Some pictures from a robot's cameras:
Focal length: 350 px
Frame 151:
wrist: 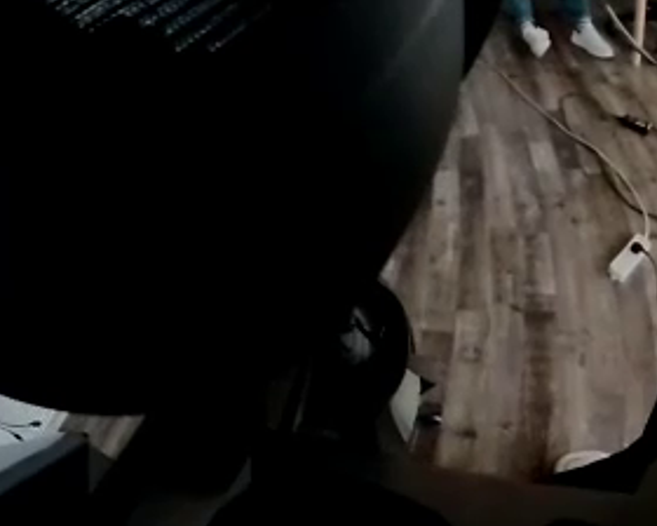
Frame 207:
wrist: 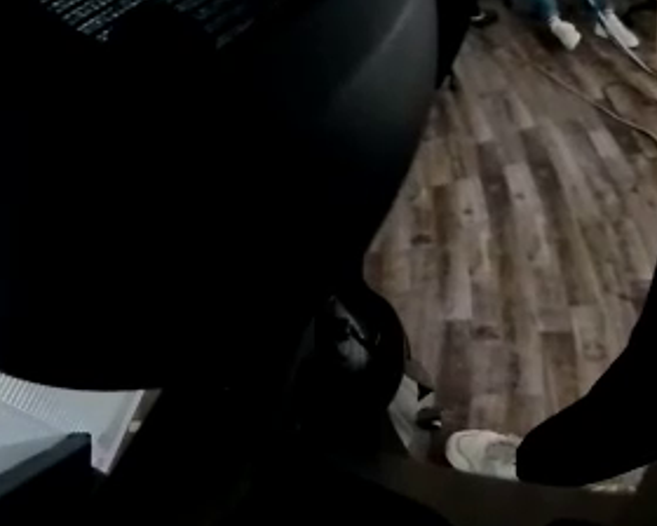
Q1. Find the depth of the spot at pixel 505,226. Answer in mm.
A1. 1354 mm

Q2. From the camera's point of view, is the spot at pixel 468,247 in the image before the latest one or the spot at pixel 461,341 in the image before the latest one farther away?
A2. The spot at pixel 468,247 in the image before the latest one

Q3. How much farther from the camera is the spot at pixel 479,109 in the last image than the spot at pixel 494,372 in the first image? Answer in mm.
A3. 754 mm

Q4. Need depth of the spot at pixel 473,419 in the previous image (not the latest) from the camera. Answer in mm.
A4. 989 mm

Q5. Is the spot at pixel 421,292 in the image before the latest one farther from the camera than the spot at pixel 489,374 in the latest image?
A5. Yes

